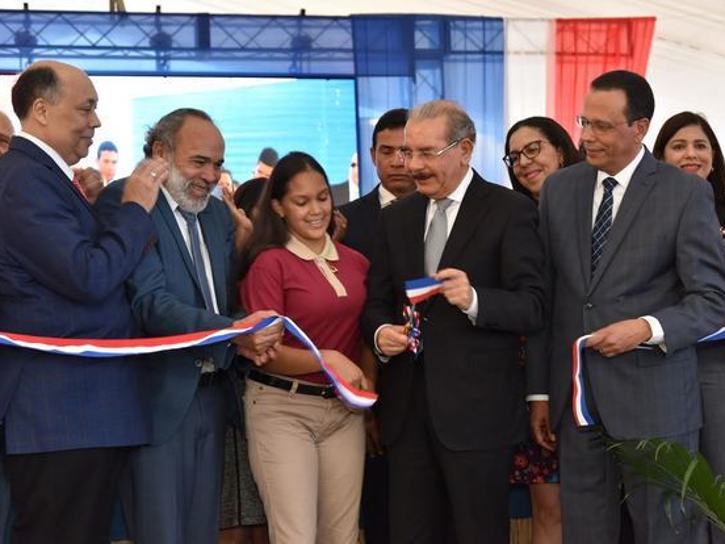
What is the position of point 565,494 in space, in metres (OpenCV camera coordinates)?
(0.71, 0.77, 3.84)

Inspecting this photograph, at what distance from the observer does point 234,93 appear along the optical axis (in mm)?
9401

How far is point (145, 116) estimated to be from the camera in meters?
9.24

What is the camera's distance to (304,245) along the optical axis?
13.1ft

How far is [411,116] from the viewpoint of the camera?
3.81 metres

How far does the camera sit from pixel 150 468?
3.62 m

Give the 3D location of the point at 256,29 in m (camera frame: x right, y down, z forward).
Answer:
(-0.90, -2.05, 9.40)

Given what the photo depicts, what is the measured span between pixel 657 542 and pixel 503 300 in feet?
3.19

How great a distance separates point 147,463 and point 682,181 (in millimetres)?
1999

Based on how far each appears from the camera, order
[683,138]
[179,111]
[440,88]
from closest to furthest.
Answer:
[179,111] < [683,138] < [440,88]

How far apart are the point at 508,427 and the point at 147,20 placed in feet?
21.3

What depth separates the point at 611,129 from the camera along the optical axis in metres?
3.74

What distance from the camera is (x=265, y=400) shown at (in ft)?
12.6

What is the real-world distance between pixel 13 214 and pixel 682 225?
83.1 inches

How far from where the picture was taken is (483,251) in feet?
12.2

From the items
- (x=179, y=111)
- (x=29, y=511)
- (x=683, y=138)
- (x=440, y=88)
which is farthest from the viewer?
(x=440, y=88)

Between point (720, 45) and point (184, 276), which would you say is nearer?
point (184, 276)

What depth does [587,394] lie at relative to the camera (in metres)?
3.76

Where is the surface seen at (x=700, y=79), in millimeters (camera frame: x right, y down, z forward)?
(3409, -1940, 11105)

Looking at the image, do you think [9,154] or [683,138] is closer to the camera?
[9,154]

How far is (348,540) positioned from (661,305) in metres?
1.37

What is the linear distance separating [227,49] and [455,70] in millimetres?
1959

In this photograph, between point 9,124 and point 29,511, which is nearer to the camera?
point 29,511
